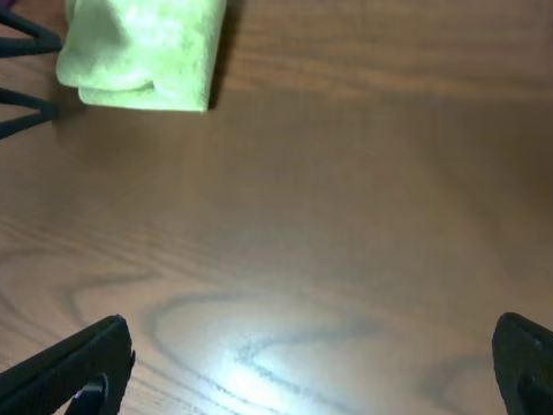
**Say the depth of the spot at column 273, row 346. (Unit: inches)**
Around 11.5 in.

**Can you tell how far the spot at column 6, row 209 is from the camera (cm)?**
Around 42.1 cm.

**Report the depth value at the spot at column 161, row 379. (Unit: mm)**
Around 321 mm.

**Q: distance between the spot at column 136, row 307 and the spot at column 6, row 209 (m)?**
Around 0.202 m.

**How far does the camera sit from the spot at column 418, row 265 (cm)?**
Around 26.7 cm.

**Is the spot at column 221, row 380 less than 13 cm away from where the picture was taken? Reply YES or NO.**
NO.

